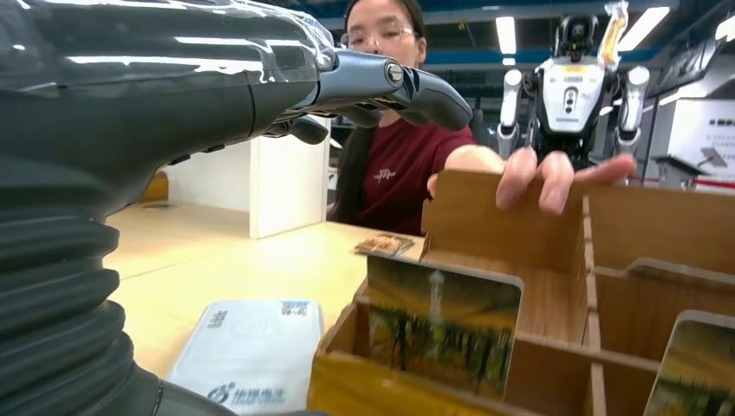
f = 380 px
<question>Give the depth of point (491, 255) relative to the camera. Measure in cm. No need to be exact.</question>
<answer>23cm</answer>
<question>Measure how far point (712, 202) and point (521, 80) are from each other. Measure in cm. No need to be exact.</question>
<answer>179cm</answer>
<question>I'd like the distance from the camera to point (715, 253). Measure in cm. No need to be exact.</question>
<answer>18cm</answer>
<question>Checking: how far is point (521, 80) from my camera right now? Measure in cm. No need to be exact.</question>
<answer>177cm</answer>
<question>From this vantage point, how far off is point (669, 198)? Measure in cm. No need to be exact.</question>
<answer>19cm</answer>
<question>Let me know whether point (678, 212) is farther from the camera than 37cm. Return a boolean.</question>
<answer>false</answer>
